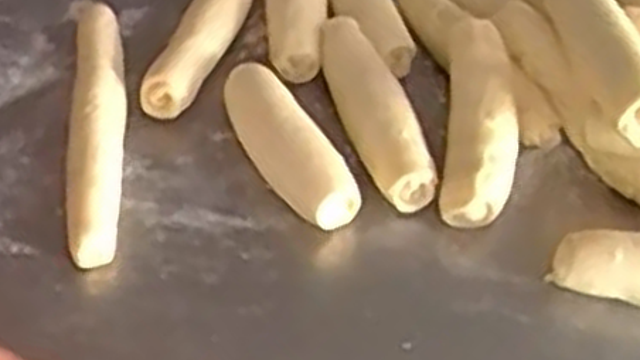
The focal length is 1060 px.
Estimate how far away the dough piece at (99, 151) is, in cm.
48.3
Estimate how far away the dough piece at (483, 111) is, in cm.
46.9
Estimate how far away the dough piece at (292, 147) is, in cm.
46.9
